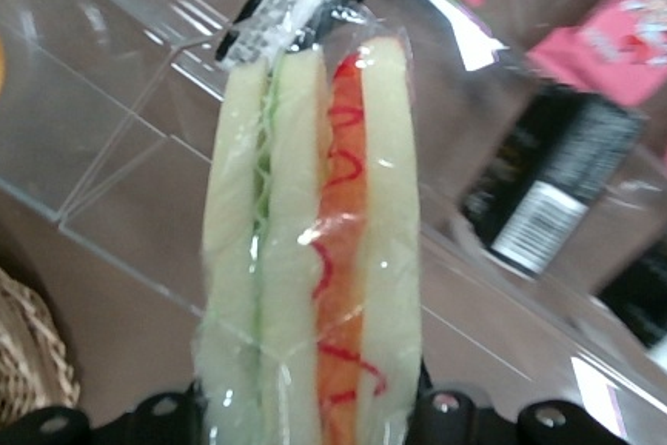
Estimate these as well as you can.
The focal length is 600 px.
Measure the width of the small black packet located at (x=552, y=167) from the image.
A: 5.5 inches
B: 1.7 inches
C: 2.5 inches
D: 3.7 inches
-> B
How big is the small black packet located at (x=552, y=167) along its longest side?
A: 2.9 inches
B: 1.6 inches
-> A
